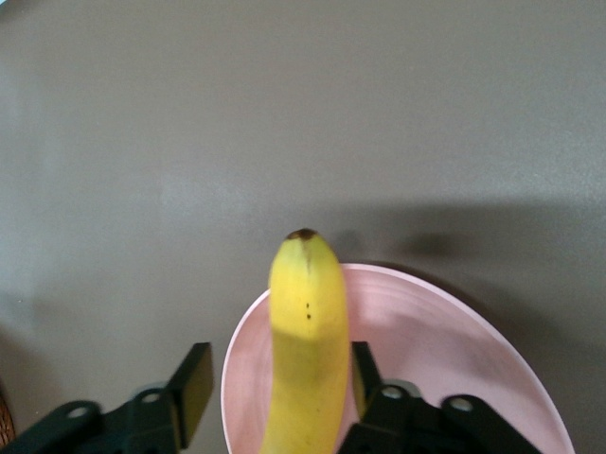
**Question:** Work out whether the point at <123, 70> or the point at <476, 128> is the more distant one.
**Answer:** point at <123, 70>

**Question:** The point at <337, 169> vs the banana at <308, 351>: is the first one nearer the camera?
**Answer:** No.

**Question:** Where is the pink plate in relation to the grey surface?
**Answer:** The pink plate is on the grey surface.

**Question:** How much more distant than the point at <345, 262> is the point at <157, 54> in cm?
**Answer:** 8.4

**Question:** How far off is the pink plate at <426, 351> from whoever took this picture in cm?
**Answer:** 19.4

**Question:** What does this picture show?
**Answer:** A yellow banana is seen over a pink plate on a plain grey surface, with the two black jaws of a gripper at the bottom of the view.

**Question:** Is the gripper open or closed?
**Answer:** The gripper is open, with a gap between its two black jaws.

